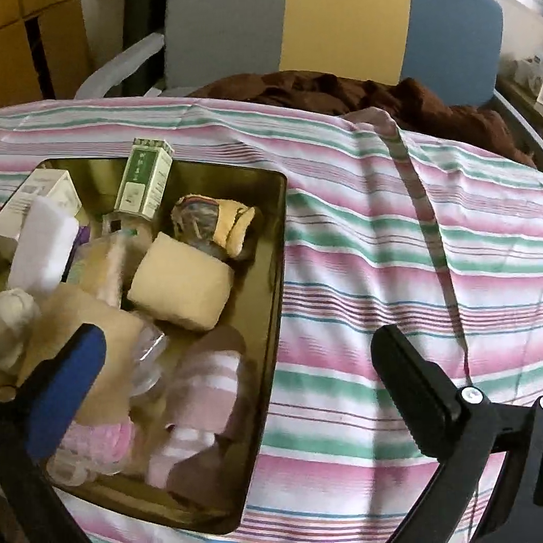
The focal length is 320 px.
Can you estimate how far the box at [53, 183] is from the small greenish carton at [139, 193] (millimetres)? Number only.
103
How wide is the small greenish carton at [139, 193] from the gripper's point of view (millimetres)? Number only.
38
